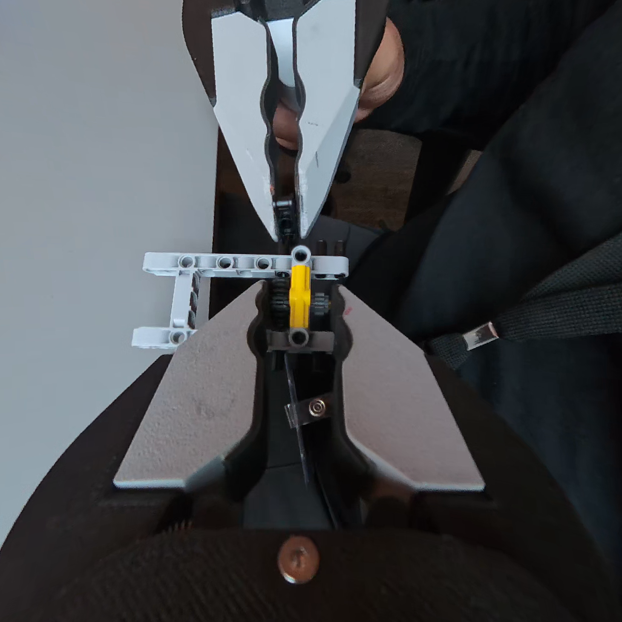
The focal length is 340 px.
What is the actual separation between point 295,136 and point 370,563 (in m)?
0.221

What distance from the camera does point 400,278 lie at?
0.210 metres

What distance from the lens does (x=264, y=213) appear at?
147 mm

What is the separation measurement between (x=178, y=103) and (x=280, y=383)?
210mm

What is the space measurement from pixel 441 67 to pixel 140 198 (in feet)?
0.774

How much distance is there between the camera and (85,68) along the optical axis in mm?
242

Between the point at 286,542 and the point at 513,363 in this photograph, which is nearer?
the point at 286,542

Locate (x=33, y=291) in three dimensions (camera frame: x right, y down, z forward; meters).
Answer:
(-0.138, -0.009, 0.167)

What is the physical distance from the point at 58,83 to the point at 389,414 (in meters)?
0.300

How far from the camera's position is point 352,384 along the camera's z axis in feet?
0.279

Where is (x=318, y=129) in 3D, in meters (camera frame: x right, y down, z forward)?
(0.003, -0.074, 0.142)

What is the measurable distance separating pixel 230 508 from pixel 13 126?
269 millimetres

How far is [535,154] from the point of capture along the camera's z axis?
0.166 metres

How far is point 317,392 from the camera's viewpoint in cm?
17.7

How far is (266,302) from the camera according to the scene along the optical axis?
0.418 ft

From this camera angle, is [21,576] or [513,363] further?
[513,363]

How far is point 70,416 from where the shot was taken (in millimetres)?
146

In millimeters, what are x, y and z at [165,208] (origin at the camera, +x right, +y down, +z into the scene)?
(-87, -61, 204)

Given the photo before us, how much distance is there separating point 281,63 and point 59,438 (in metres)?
0.205

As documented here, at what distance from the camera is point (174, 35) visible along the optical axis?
10.89 inches
